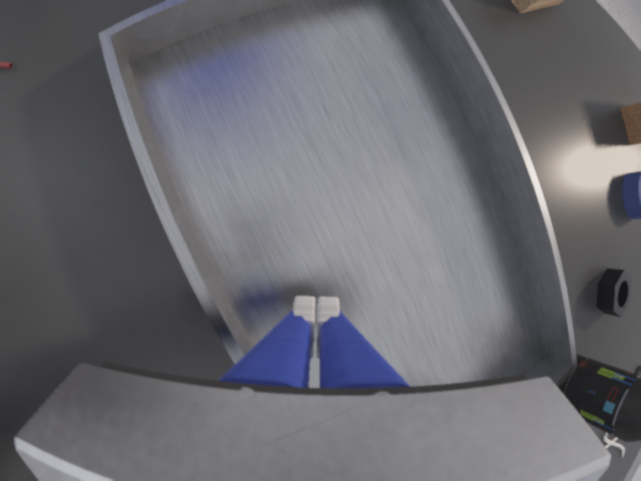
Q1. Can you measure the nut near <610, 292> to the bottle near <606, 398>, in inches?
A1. Estimated: 3.8 inches.

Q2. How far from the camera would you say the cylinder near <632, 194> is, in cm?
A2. About 21.5 centimeters from the camera.

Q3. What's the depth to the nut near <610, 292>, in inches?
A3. Roughly 8.0 inches.

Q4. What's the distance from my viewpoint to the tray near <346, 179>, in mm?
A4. Around 167 millimeters.

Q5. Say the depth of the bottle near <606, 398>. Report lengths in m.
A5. Approximately 0.155 meters.

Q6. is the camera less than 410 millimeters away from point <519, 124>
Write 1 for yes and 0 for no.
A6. 1

